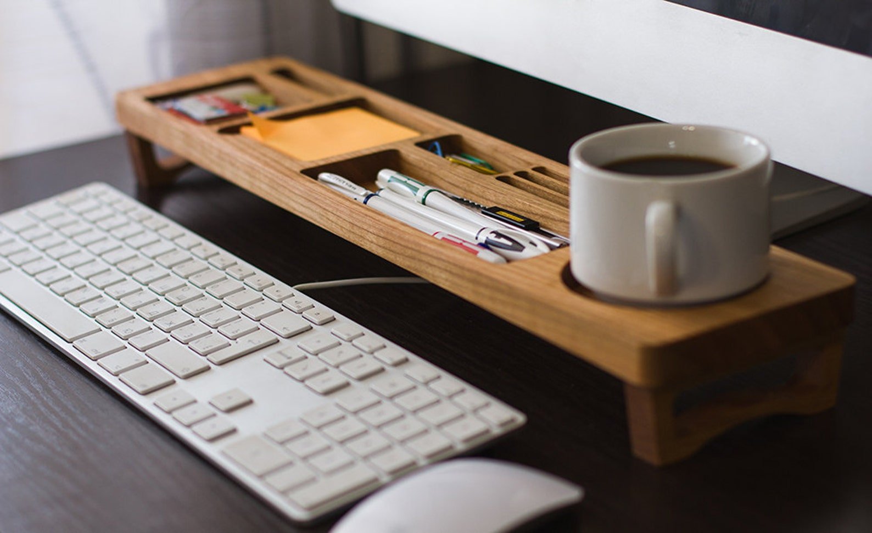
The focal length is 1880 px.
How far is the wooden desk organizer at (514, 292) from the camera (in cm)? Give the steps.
Opposite edges: (116, 112), (838, 394)
Physical span parallel to the image plane: about 34.7 cm
Apparent span = sqrt((838 - 116)^2 + (394 - 112)^2) = 775 px
Depth = focal length * physical span / apparent span = 1880 * 34.7 / 775 = 84.2 cm
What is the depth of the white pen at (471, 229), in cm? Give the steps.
Opposite edges: (382, 187), (532, 257)
Physical span parallel to the image plane: about 8.0 cm
Apparent span = sqrt((532 - 382)^2 + (257 - 187)^2) = 166 px
Depth = focal length * physical span / apparent span = 1880 * 8.0 / 166 = 90.6 cm
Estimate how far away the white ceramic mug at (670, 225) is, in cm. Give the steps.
Opposite edges: (569, 214), (769, 214)
Physical span parallel to the image plane: about 8.6 cm
Apparent span = 769 - 569 = 200 px
Depth = focal length * physical span / apparent span = 1880 * 8.6 / 200 = 80.8 cm
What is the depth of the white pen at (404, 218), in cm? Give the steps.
Opposite edges: (319, 174), (505, 262)
Physical span parallel to the image plane: about 10.5 cm
Apparent span = sqrt((505 - 319)^2 + (262 - 174)^2) = 206 px
Depth = focal length * physical span / apparent span = 1880 * 10.5 / 206 = 95.8 cm
